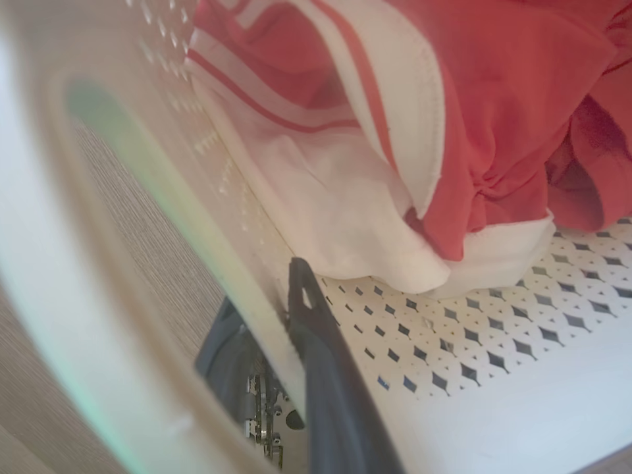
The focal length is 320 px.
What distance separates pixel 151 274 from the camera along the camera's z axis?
0.389 m

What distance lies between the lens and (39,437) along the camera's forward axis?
442 millimetres

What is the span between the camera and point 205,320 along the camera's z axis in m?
0.427

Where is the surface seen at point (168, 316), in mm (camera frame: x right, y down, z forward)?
(-196, 106, 414)

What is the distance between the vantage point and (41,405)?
1.394ft

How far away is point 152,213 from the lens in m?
0.356

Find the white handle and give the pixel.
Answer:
(29, 263)

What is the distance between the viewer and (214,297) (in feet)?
1.342

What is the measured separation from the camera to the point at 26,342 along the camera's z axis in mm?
391

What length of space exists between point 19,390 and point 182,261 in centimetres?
31.5

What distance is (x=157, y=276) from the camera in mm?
392

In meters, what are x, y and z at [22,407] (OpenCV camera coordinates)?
(-0.424, 0.249, 0.418)
